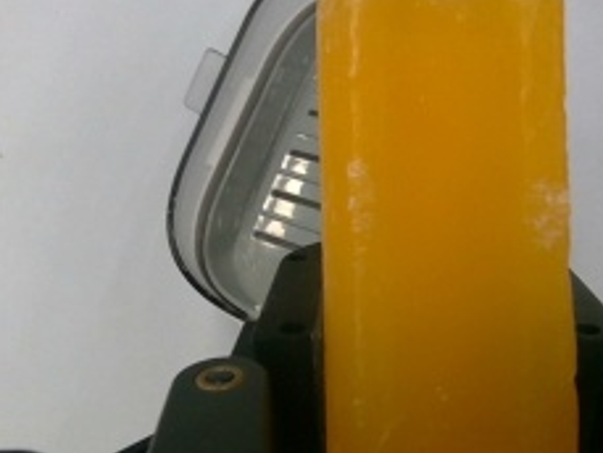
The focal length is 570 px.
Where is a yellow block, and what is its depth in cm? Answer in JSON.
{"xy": [451, 346], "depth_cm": 7.5}
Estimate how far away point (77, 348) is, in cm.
23.5
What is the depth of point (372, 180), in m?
0.075
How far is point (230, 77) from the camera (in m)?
0.177
